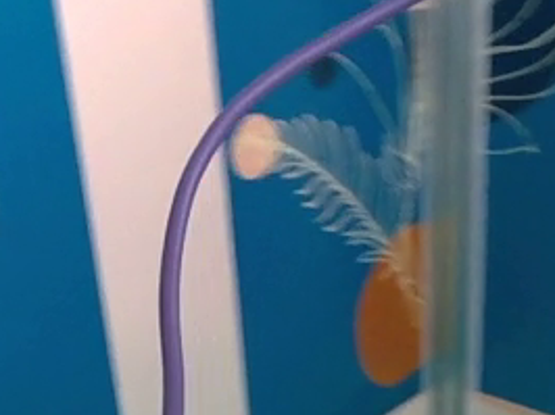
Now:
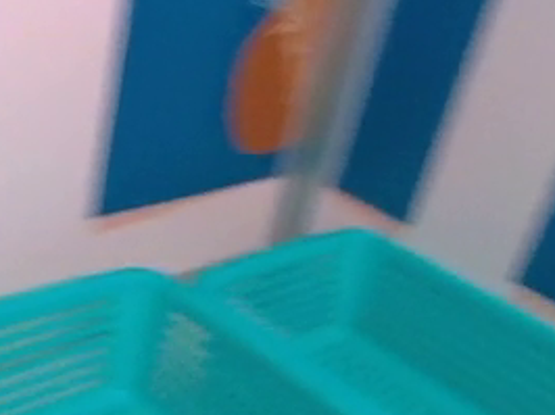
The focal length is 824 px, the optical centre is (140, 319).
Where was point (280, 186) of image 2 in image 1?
[430, 399]
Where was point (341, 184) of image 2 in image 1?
[483, 388]
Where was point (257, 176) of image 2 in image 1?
[405, 398]
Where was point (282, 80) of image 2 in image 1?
[402, 312]
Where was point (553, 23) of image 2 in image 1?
out of view
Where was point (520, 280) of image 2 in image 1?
out of view
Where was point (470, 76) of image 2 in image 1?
out of view
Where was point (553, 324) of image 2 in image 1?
out of view
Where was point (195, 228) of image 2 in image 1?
out of view
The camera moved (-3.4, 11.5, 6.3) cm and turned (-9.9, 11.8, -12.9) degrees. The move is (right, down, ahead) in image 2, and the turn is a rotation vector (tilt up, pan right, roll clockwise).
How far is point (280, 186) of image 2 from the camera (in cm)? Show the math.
Same point in image 1: (430, 399)
Lens distortion: small
Without the rotation = (430, 399) rotated by (9.9, -11.8, 12.9) degrees = (241, 297)
Parallax in y = 297 - 186 = 111 px
Pixels from centre = 297 - 319 = -22 px
Depth = (focal length * move down - pixels from centre * move ahead) / parallax = (824 * 11.5 - (-22) * 6.3) / 111 = (9476 - (-138.6)) / 111 = 9614.6 / 111 = 86.6 cm
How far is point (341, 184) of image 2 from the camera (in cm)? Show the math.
Same point in image 1: (483, 388)
Lens distortion: small
Without the rotation = (483, 388) rotated by (9.9, -11.8, 12.9) degrees = (290, 298)
Parallax in y = 298 - 184 = 114 px
Pixels from centre = 298 - 319 = -21 px
Depth = (focal length * move down - pixels from centre * move ahead) / parallax = (824 * 11.5 - (-21) * 6.3) / 114 = (9476 - (-132.3)) / 114 = 9608.3 / 114 = 84.3 cm
